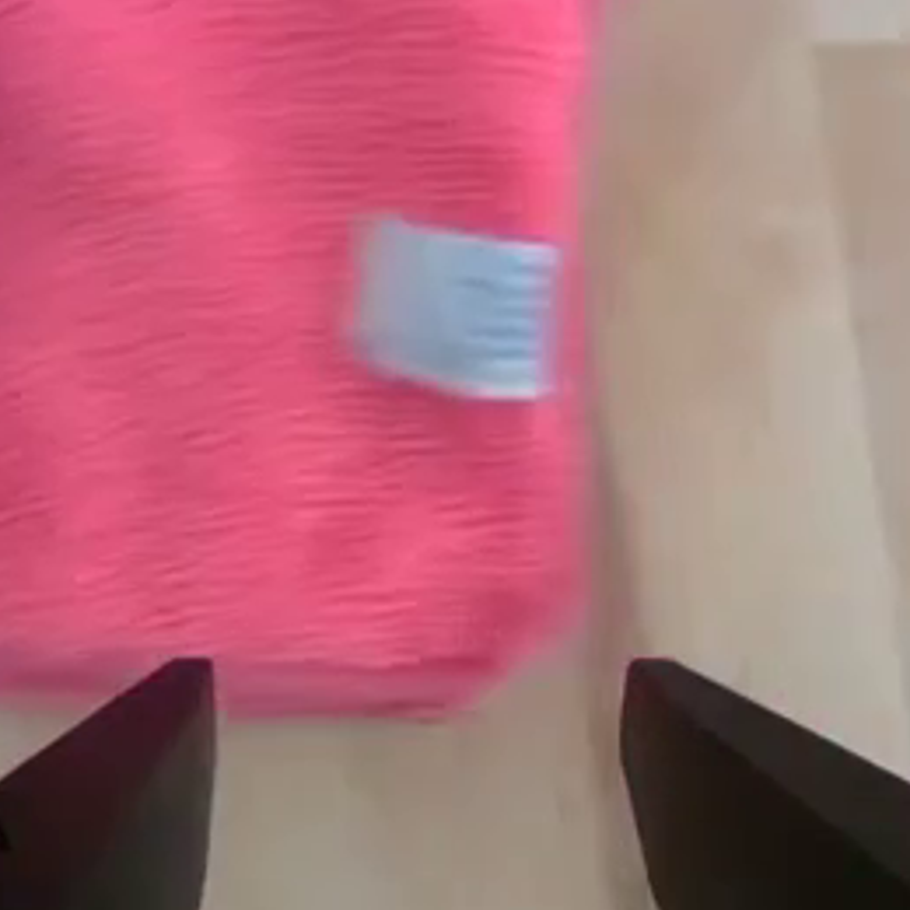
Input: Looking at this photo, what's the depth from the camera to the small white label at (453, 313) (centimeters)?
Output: 15.1 centimeters
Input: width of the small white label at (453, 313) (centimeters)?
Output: 2.5 centimeters
